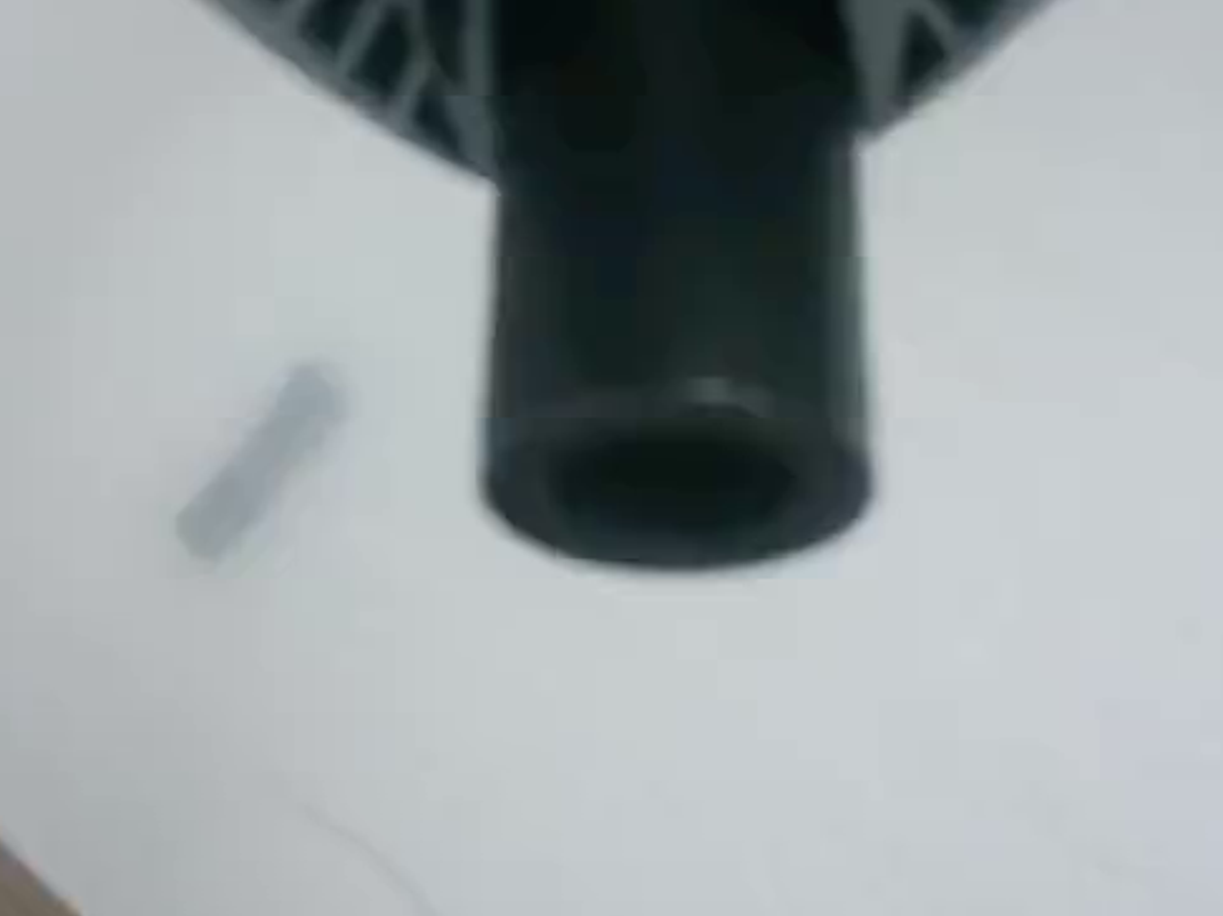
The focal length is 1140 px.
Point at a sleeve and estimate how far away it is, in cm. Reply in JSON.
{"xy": [668, 285], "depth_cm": 8.8}
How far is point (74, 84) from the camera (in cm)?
24.3
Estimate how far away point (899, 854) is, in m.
0.287
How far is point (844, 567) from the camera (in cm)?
27.6
